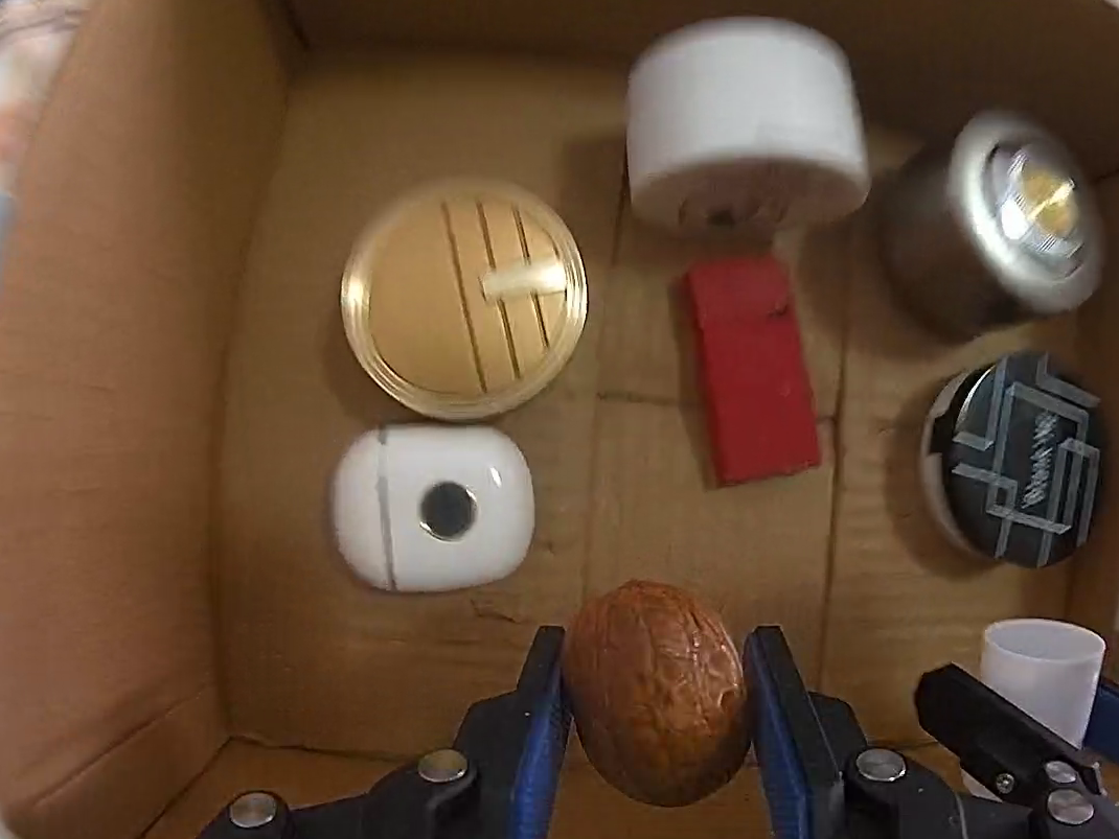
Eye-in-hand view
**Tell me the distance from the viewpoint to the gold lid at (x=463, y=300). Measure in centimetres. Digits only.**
15.0

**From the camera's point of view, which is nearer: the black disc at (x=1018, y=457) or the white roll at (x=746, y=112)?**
white roll

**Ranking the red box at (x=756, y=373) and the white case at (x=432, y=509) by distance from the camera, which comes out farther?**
red box

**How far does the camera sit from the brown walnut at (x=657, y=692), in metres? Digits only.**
0.093

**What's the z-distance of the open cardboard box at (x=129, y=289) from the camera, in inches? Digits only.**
4.2

